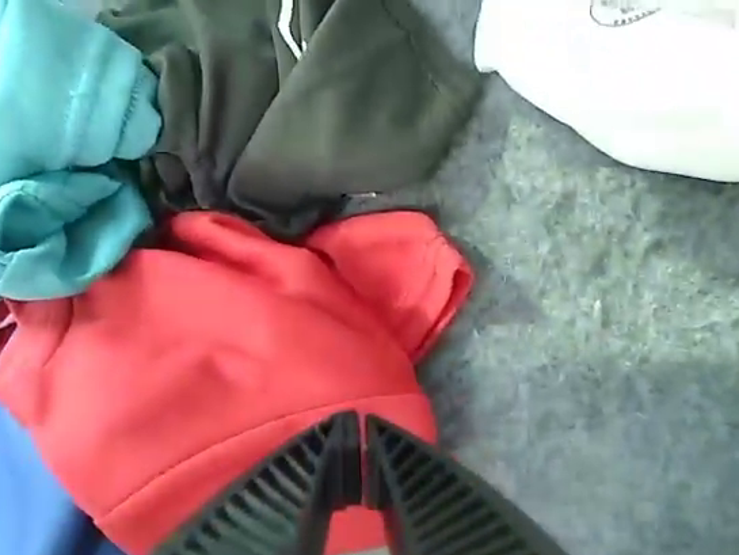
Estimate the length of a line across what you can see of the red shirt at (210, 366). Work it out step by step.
Physical size ≈ 16.5 cm
Edges: (34, 438), (466, 262)
Size in the image = √((466 − 34)² + (438 − 262)²) = 466 px
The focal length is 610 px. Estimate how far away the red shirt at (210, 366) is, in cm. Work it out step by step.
Distance from the camera = focal length × physical size ÷ size in the image = 610 × 16.5 ÷ 466 = 21.6 cm
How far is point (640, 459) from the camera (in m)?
0.259
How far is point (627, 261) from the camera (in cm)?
26.5
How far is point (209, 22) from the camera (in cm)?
25.1
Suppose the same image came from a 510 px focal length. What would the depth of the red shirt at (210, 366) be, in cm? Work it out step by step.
Distance from the camera = focal length × physical size ÷ size in the image = 510 × 16.5 ÷ 466 = 18.1 cm
